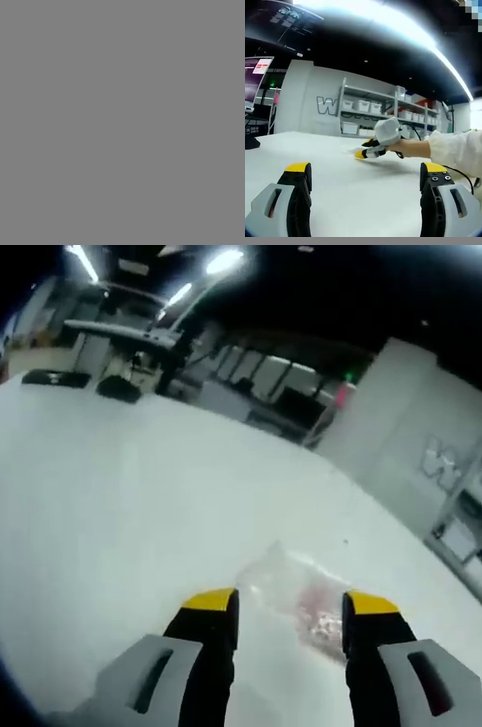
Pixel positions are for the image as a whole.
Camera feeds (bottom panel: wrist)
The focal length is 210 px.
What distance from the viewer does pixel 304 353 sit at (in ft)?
10.670

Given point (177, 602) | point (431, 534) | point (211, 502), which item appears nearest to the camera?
point (177, 602)

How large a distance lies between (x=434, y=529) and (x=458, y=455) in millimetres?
968

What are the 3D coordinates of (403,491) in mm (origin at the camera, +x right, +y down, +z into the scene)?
(1839, 49, 1921)

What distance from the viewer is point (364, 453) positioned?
225.4cm

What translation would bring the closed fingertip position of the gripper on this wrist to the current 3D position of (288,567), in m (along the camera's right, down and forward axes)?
(0.005, 0.016, 0.062)

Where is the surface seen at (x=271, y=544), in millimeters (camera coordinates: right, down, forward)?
(29, 57, 204)

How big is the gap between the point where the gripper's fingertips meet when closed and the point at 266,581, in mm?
43

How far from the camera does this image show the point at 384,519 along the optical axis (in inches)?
21.23

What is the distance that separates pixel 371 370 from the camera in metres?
2.131

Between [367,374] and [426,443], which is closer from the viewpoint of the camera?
[426,443]

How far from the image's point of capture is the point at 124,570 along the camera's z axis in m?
0.110

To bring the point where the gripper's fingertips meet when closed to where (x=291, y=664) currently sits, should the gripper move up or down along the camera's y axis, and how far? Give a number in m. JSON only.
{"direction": "down", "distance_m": 0.052}

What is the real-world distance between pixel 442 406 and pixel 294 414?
2.047 m

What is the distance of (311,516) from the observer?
30.3 centimetres

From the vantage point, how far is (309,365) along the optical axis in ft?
10.501

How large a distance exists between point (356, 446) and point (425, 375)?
138.8 cm

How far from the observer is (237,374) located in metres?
4.245

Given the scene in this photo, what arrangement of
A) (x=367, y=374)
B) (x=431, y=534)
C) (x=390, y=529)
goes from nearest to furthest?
1. (x=390, y=529)
2. (x=431, y=534)
3. (x=367, y=374)

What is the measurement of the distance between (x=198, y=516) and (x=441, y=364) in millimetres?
3272

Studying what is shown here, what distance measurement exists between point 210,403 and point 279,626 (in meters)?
2.336

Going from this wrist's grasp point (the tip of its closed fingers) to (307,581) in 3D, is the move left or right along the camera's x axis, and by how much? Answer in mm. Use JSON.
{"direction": "right", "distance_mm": 22}

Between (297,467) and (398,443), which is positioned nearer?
(297,467)

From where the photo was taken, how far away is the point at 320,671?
9.4cm

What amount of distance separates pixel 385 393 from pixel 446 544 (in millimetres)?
1943

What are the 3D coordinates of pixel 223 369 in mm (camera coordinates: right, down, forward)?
(-524, -2692, 4452)

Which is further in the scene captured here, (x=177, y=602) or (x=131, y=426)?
(x=131, y=426)
